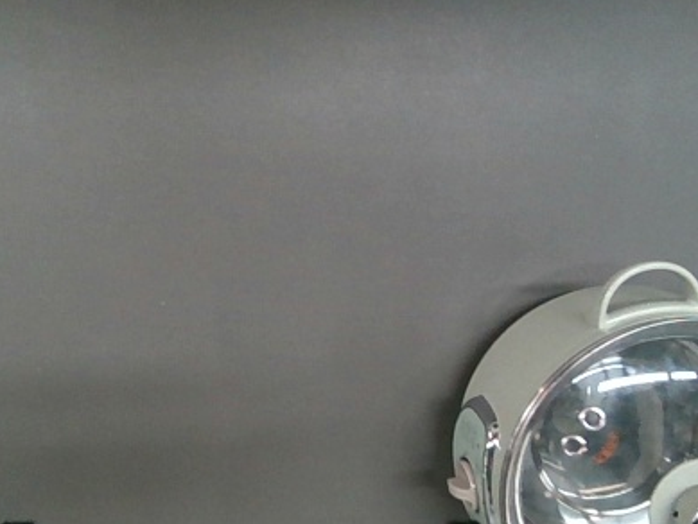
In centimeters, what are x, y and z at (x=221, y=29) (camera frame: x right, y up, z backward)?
(-10.2, 18.5, -55.6)

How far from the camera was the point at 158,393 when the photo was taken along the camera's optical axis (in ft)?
1.917

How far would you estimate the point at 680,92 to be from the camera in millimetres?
598

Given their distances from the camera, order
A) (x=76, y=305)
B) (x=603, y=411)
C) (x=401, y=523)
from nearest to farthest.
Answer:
(x=603, y=411) → (x=76, y=305) → (x=401, y=523)

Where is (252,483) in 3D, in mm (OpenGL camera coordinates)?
(-86, -197, -602)

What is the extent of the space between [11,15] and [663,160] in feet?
1.776

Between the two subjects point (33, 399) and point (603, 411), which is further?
point (33, 399)

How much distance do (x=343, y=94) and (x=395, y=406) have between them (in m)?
0.267

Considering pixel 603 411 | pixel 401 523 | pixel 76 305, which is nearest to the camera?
pixel 603 411

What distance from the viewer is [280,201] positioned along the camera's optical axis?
0.576 m

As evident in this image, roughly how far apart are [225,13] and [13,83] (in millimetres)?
181

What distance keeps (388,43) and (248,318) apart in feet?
0.822

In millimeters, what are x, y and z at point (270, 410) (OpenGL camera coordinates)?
(-69, -129, -596)

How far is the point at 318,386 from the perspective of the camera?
597mm

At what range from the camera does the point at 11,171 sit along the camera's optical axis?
21.69 inches

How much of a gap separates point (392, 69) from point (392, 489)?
359 mm

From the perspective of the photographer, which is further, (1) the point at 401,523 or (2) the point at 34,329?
(1) the point at 401,523

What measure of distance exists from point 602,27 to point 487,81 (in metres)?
0.099

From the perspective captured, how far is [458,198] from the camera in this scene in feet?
1.935

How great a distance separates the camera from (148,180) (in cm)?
56.3

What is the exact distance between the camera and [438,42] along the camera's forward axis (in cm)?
57.4

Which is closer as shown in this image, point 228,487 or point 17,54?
point 17,54

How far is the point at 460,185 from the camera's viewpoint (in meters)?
0.589
